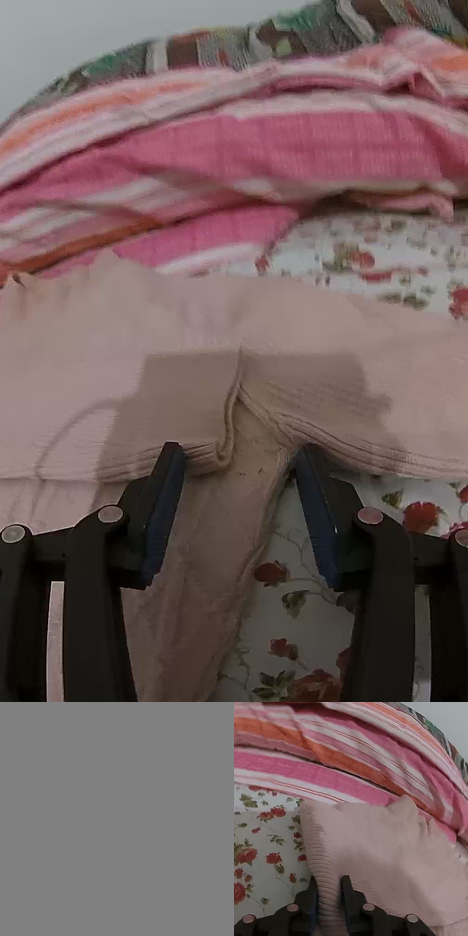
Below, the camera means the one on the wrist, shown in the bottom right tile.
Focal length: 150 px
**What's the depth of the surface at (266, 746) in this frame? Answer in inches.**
Depth: 9.3 inches.

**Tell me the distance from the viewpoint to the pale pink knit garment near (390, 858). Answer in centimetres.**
Roughly 17.1 centimetres from the viewpoint.

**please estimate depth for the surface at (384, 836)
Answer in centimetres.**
It's 19.7 centimetres away.

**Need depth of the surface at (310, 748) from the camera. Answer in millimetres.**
Depth: 237 millimetres.

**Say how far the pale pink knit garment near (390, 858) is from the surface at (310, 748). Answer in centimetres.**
Around 22.6 centimetres, point to point.

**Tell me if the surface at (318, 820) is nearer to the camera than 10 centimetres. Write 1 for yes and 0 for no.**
0

